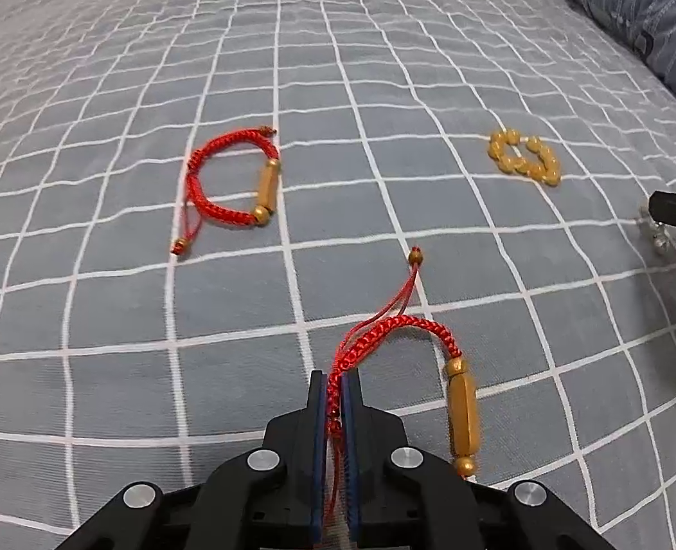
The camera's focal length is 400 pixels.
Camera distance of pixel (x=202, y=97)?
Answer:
243 mm
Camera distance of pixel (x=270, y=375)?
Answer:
136 mm
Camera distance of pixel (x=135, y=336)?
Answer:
140 mm
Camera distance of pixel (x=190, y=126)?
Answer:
221 mm
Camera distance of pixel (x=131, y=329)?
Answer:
142 mm
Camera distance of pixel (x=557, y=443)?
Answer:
129 mm
